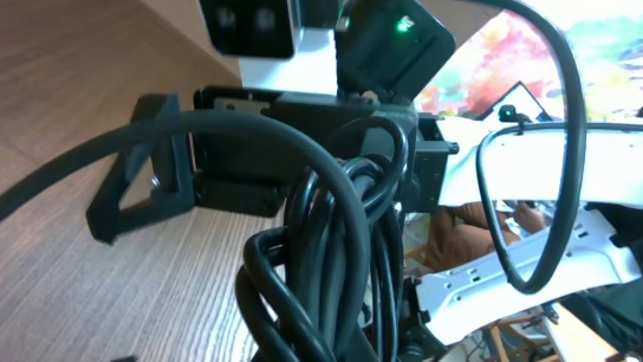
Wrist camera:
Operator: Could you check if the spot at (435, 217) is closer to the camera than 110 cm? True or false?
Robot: False.
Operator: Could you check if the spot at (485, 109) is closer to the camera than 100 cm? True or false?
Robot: False.
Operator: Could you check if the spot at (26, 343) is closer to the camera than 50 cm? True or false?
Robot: True.
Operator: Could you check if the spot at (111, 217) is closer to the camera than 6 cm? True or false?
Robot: False.
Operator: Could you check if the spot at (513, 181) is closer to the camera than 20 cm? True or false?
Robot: False.
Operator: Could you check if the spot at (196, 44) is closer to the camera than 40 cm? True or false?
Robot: False.
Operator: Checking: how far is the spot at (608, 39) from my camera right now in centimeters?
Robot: 205.5
